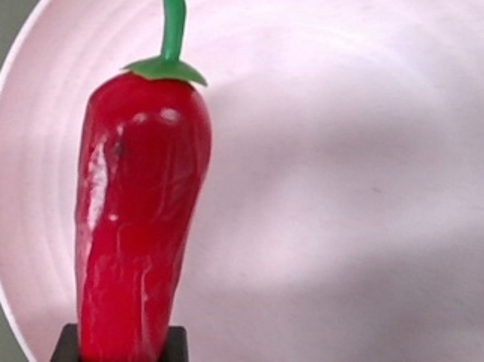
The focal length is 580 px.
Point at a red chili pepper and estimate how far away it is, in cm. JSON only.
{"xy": [146, 134], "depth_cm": 11.8}
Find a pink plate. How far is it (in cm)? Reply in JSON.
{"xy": [411, 265], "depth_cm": 17.9}
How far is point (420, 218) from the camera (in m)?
0.177
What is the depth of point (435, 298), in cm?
17.7
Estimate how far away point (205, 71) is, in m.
0.193
